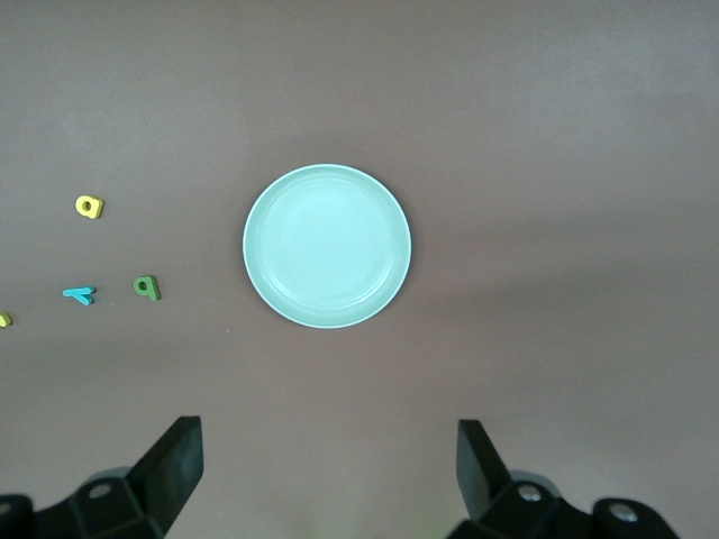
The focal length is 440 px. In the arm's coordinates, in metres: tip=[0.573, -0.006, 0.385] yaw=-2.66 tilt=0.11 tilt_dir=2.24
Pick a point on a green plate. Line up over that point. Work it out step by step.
Green plate: pixel (327, 246)
Going straight down, the gripper lands at: (343, 252)
Offset right in the picture ≈ -0.020 m
Offset up in the picture ≈ 0.008 m
Picture right, in the arm's axes = (cos(yaw), sin(yaw)) = (cos(-2.66), sin(-2.66)) = (-0.886, -0.463)
Picture up, in the arm's axes = (-sin(yaw), cos(yaw)) = (0.463, -0.886)
Move = offset right × picture right + offset up × picture up = -0.020 × (-0.886, -0.463) + 0.008 × (0.463, -0.886) = (0.021, 0.002) m
New position = tip + move = (0.573, -0.006) + (0.021, 0.002) = (0.594, -0.004) m
Length of the move = √(0.021² + 0.002²) = 0.021 m
Lined up already (within 0.02 m)? 0.021 ≥ 0.02, so no
